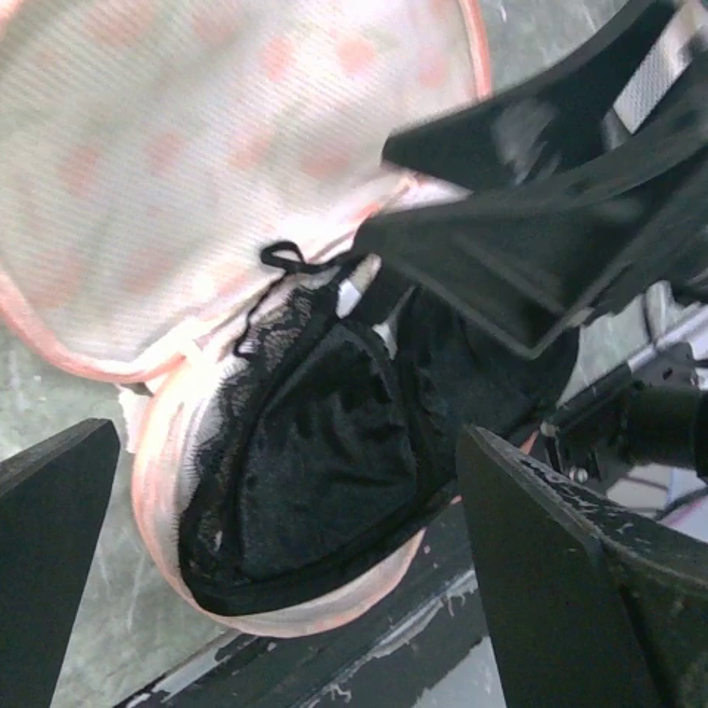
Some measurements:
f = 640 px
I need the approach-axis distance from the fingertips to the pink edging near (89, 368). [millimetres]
83 millimetres
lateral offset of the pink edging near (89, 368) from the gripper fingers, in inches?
left by 3.4 inches
